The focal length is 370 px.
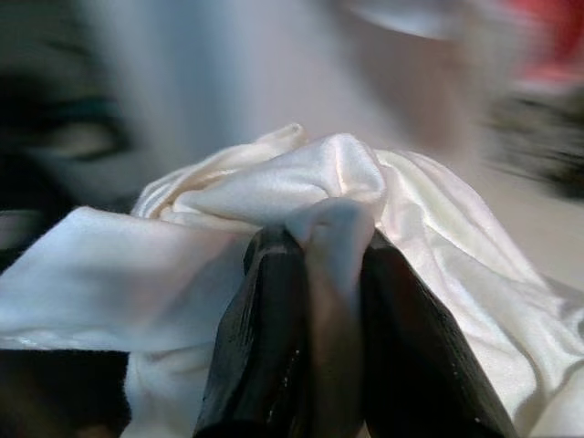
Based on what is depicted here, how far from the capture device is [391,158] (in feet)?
0.386

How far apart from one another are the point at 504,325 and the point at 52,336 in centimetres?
12.6

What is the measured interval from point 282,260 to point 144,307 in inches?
1.61

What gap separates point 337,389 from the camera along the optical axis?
0.206ft

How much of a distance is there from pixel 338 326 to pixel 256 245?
0.024 m

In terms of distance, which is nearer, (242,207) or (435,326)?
(435,326)

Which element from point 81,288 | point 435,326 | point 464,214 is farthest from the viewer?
point 464,214

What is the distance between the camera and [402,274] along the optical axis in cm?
6.7

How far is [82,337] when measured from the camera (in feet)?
0.296

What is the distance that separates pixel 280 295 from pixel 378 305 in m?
0.017

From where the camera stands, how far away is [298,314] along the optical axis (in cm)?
6.1

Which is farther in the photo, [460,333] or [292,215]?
[292,215]

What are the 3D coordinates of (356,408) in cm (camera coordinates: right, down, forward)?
(1.1, 3.3, 6.3)

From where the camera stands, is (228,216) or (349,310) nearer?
(349,310)

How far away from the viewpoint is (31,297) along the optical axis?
0.280 feet

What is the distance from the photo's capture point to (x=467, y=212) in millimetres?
128

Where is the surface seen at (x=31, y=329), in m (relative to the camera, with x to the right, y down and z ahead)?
(-0.063, 0.028, 0.088)

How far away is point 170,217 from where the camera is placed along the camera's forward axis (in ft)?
0.327

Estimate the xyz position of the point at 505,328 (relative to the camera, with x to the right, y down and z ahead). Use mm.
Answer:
(65, 35, 113)

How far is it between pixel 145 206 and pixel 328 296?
0.057 m

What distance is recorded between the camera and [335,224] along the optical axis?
8.0 cm

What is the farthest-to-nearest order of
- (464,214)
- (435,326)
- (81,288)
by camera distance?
1. (464,214)
2. (81,288)
3. (435,326)

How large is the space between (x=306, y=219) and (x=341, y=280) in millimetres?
20
